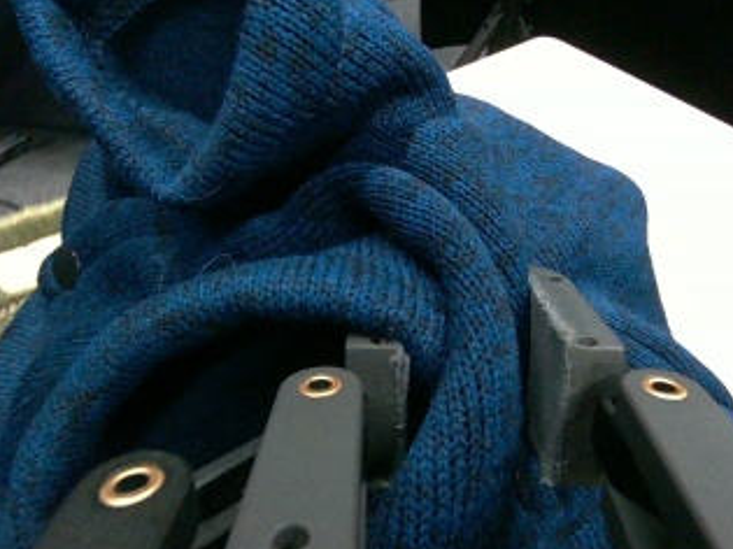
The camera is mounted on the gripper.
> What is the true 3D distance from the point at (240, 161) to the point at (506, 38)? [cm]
149.5 centimeters
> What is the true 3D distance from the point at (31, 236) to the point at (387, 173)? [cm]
43.6 centimeters
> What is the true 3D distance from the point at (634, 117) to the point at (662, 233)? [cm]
20.9 centimeters
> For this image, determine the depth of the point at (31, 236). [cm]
43.2 centimeters
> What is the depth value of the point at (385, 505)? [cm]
7.4 centimeters
